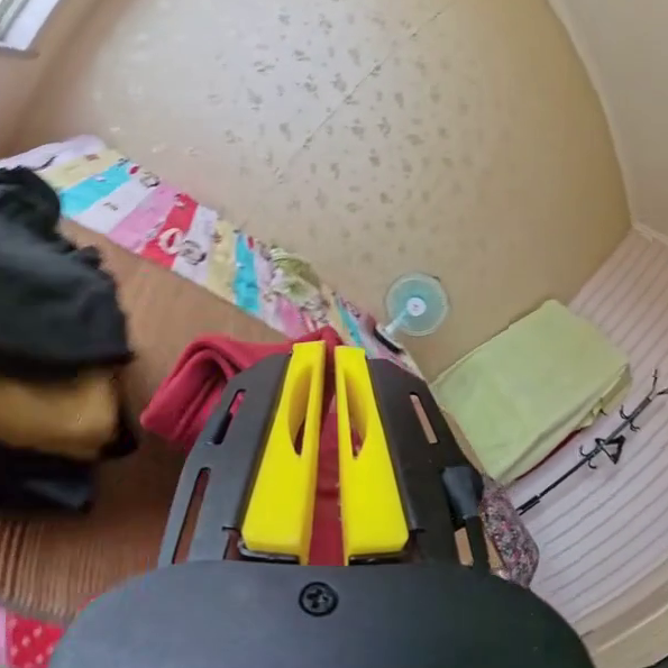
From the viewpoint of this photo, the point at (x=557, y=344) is 206 cm away.
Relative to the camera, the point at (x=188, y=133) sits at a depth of 124 cm.
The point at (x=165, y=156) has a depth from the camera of 127 cm.
